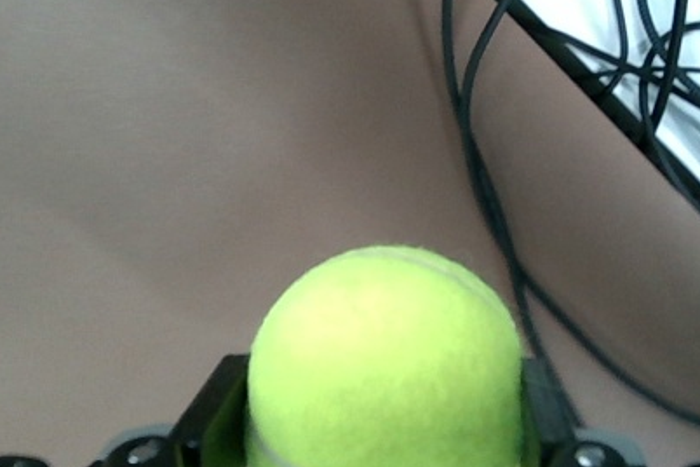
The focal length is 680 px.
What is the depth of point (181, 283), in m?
0.276
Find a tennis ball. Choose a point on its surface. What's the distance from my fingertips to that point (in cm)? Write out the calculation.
Where the fingertips would meet: at (390, 391), depth ≈ 16.4 cm
Tennis ball: at (385, 438), depth ≈ 12.6 cm
Ahead = object depth - fingertip depth = 12.6 - 16.4 = -3.8 cm
Right of the fingertips ≈ 0.2 cm
Down from the fingertips ≈ -0.5 cm
Distance = √(ahead² + right² + down²) = √((-3.8)² + 0.2² + (-0.5)²) = 3.8 cm
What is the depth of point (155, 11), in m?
0.281
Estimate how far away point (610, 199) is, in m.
0.318
